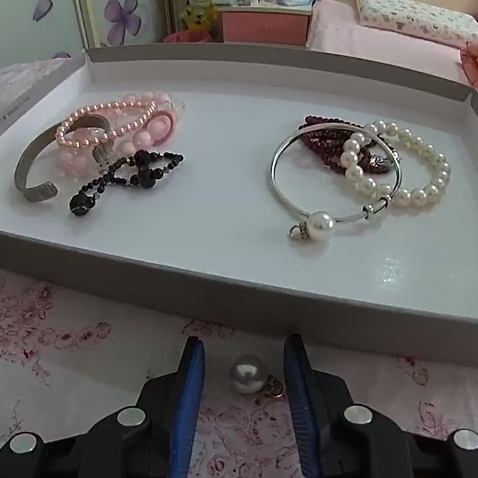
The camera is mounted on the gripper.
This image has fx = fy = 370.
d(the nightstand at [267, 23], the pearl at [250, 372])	187 centimetres
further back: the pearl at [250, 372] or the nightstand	The nightstand
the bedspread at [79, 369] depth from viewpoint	12 centimetres
